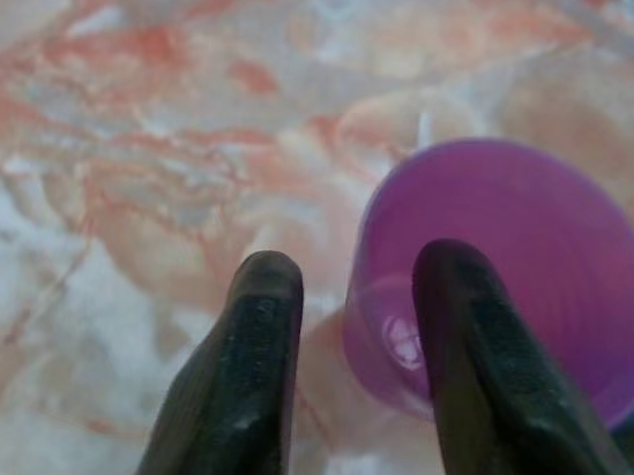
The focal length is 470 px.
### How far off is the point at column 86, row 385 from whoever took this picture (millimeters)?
161 mm

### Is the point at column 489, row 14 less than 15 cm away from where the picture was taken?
no

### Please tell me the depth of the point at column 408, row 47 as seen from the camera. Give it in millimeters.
264 mm

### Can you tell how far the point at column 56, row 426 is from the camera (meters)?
0.154 m

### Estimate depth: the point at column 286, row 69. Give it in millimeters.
243 mm

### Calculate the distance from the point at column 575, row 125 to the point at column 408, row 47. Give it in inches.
4.0 in

